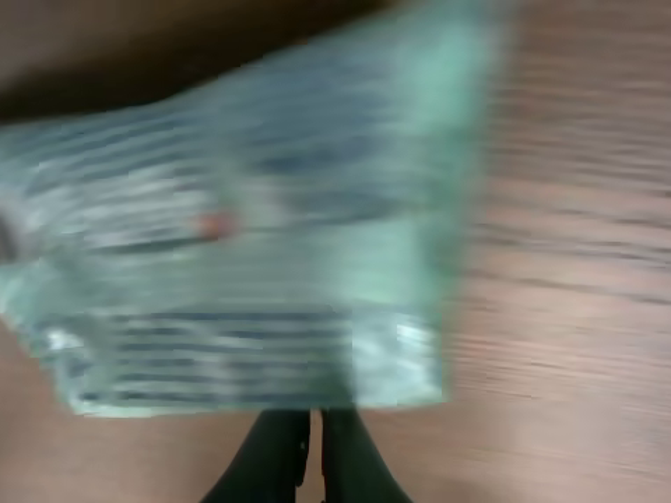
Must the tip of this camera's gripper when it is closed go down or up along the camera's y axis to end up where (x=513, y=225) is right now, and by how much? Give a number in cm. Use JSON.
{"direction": "up", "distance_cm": 4.0}

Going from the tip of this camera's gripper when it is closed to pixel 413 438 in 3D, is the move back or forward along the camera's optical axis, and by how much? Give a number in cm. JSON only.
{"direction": "forward", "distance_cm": 6.4}

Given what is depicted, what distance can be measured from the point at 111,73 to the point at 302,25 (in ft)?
0.138

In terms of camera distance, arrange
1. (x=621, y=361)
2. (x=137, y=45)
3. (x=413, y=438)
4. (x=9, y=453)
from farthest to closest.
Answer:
1. (x=9, y=453)
2. (x=413, y=438)
3. (x=621, y=361)
4. (x=137, y=45)

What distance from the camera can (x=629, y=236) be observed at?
0.334ft

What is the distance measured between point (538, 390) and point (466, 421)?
26 millimetres

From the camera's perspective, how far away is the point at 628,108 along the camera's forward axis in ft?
0.282

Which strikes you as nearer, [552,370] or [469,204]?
[469,204]

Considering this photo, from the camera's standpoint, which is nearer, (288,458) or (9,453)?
(288,458)

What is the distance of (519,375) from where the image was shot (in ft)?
0.435

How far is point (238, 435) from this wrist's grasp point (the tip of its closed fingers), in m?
0.091

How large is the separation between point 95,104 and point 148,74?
0.051ft

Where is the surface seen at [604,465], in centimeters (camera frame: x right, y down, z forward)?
(8.8, 7.0, 15.4)

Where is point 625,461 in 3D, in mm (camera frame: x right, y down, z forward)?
(93, 68, 152)

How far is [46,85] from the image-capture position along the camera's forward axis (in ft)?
0.310

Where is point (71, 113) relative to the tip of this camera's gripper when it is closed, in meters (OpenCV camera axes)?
(-0.053, -0.066, 0.003)

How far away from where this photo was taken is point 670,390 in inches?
5.09

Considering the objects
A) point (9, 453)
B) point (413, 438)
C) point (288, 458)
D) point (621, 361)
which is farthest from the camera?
point (9, 453)

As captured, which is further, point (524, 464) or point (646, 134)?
point (524, 464)

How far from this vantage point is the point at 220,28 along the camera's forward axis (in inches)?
3.31

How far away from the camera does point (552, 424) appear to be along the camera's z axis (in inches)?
5.69

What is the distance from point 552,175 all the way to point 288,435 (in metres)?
0.072

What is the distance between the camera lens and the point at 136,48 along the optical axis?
0.088m

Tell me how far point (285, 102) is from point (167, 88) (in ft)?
0.108

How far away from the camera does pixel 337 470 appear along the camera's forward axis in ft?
0.205

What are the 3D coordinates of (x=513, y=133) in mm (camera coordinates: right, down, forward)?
(35, -23, 91)

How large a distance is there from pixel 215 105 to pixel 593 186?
0.076m
